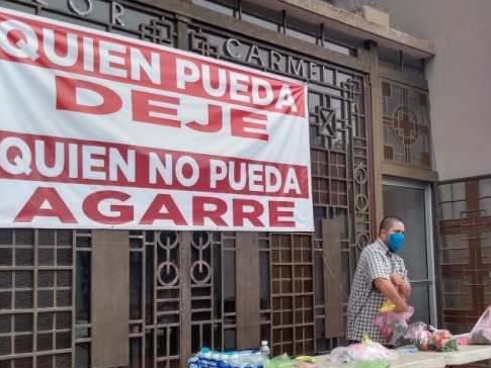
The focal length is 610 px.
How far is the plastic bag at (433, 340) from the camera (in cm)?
469.5
